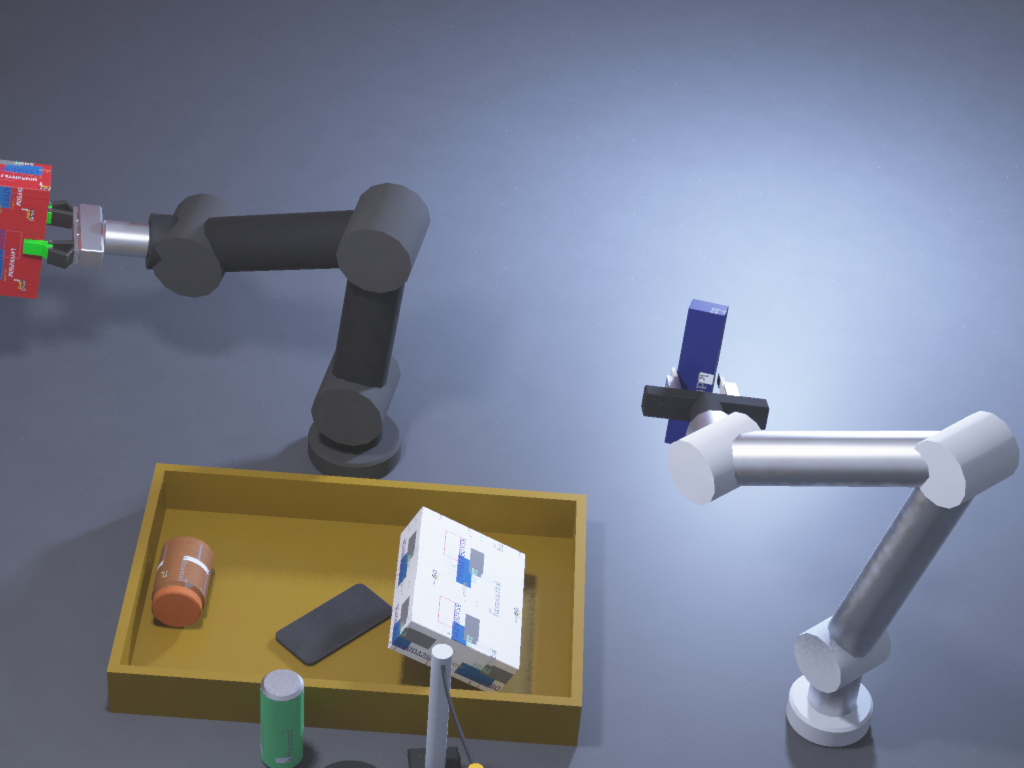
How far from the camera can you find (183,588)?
3.114 m

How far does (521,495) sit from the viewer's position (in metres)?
3.289

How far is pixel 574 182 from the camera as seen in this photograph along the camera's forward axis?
4023 mm

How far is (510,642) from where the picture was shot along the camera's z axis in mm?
3085

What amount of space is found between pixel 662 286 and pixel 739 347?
187 mm

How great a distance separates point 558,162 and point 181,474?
1075mm

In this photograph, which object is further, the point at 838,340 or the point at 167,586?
the point at 838,340

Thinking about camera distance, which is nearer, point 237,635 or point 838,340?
point 237,635

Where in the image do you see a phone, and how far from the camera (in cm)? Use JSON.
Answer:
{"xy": [334, 624], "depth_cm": 316.2}

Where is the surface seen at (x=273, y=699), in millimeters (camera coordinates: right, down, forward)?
(-291, 385, 2890)

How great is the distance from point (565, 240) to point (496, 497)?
727 millimetres

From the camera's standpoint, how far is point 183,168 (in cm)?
398.2

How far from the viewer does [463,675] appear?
10.068 ft

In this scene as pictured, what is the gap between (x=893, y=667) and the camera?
3182 mm

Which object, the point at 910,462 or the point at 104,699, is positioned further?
the point at 104,699

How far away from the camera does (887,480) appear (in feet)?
8.917

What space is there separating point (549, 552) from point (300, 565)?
1.139 feet

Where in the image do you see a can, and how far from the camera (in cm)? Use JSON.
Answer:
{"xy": [282, 718], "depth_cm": 290.9}

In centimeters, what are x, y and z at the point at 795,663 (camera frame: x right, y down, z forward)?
(38.0, 37.5, 317.6)
